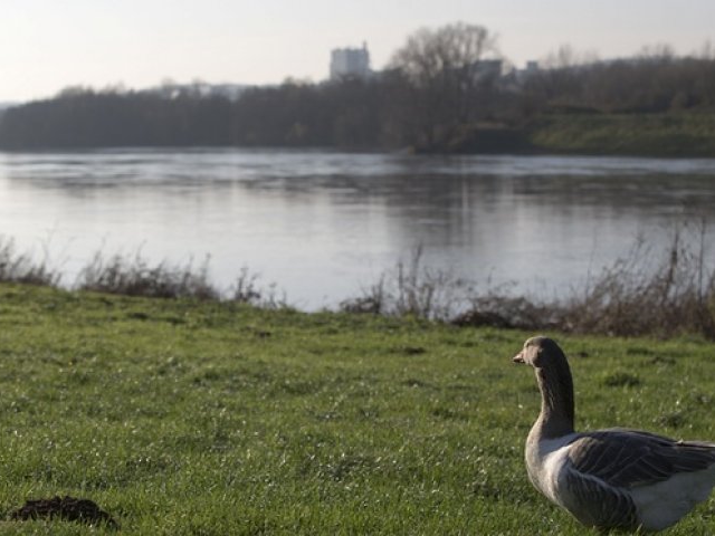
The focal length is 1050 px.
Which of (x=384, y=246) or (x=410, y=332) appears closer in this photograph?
(x=410, y=332)

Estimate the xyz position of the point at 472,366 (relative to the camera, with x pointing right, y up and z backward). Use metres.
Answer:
(1.47, -1.27, -13.48)

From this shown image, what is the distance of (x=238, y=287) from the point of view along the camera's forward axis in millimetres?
22157

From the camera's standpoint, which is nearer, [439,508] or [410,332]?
[439,508]

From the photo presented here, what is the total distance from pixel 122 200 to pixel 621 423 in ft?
122

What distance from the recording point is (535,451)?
6.07 metres

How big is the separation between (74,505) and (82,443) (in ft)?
6.53

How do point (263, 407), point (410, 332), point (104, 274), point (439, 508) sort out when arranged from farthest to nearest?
1. point (104, 274)
2. point (410, 332)
3. point (263, 407)
4. point (439, 508)

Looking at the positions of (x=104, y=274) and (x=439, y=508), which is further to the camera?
(x=104, y=274)

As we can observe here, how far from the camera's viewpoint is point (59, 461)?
7291mm

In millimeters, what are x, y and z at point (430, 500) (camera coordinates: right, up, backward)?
(469, -1492, -6735)

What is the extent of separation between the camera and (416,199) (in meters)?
44.2

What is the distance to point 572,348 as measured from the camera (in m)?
15.0

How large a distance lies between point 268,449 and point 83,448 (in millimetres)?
1364

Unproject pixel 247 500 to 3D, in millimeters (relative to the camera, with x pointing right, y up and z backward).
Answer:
(-673, -1425, -6442)

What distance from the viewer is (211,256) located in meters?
28.5

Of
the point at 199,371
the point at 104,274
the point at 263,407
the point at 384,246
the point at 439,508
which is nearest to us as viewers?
the point at 439,508

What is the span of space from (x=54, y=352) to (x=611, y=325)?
9672 millimetres

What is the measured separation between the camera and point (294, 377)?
38.0ft

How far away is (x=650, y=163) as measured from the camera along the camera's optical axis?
227 ft

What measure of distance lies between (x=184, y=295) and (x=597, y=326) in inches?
343

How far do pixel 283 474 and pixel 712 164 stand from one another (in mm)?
62269

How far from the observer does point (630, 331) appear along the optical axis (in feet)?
59.3
